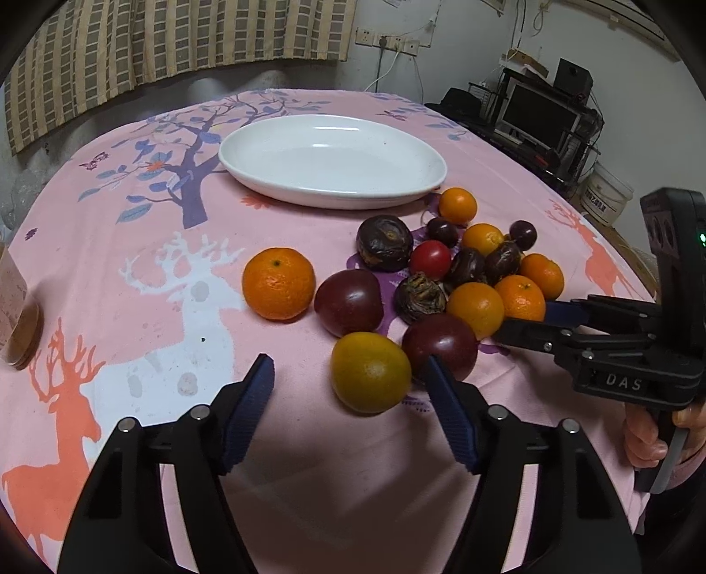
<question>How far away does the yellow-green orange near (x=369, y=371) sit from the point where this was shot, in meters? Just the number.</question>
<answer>0.115</answer>
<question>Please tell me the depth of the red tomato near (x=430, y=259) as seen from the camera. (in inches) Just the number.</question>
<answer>7.1</answer>
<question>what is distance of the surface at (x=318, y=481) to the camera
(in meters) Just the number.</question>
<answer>0.104</answer>
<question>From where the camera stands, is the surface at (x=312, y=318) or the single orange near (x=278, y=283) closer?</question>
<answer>single orange near (x=278, y=283)</answer>
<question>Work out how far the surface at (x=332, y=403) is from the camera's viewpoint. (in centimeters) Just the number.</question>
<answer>13.2</answer>
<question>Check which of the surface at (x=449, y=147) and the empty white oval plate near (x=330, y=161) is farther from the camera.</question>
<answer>surface at (x=449, y=147)</answer>
